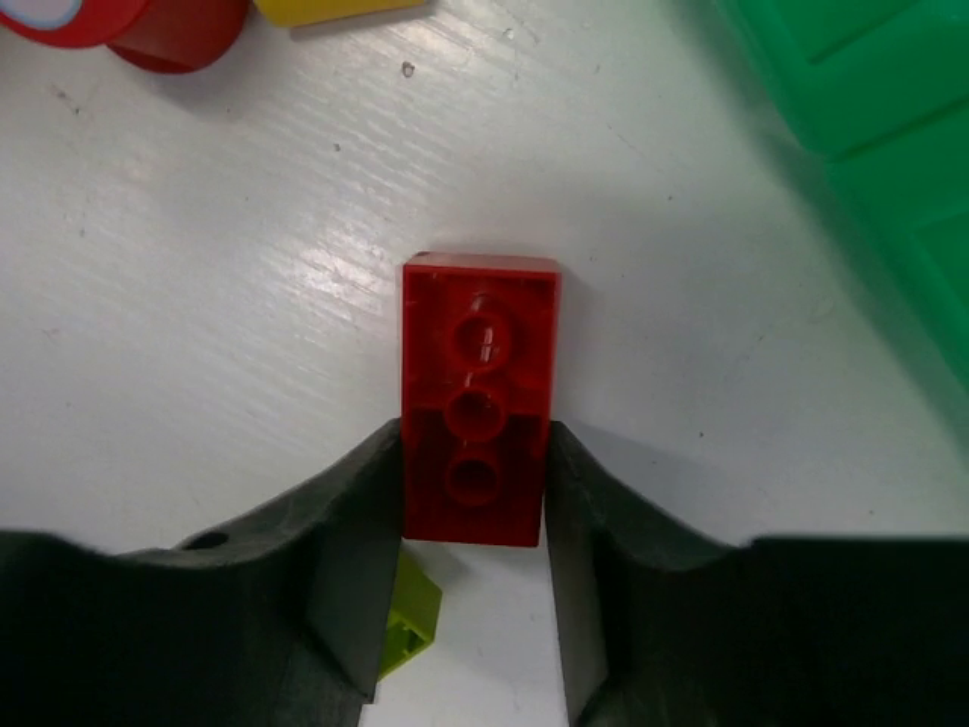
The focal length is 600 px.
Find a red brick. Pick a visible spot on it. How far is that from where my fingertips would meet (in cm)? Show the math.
Where the fingertips would meet: pixel (476, 434), depth ≈ 14.9 cm
Red brick: pixel (479, 386), depth ≈ 11.9 cm
Forward = object depth − fingertip depth = 11.9 − 14.9 = -3.0 cm
Right of the fingertips ≈ 0.2 cm
Down from the fingertips ≈ -1.3 cm
Straight-line distance = √(forward² + right² + down²) = √((-3.0)² + 0.2² + (-1.3)²) = 3.3 cm
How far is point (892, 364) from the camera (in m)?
0.137
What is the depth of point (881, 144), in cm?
9.1
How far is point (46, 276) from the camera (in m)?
0.140
